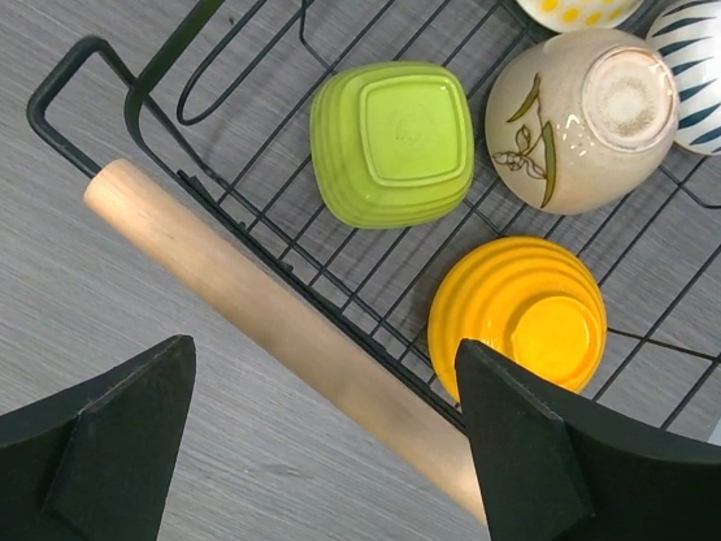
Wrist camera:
Ignore everything else; how wide is the lime-green bowl seen at <391, 143> in inches? Roughly is fine. Don't use digits.
Four inches
What's the distance from my viewpoint to the beige bowl seen at <580, 117> in inches? Roughly is fine. Don't use digits.
Eleven inches
distance the orange-yellow ribbed bowl seen at <518, 314> and the blue-striped white bowl seen at <707, 57>
Use inches. Roughly is fine. Don't use digits.
Eight inches
Measure the lime-green bowl seen at <391, 143> to the beige bowl seen at <580, 117>, straight line. Use inches. Roughly is fine. Don't use digits.
Four inches
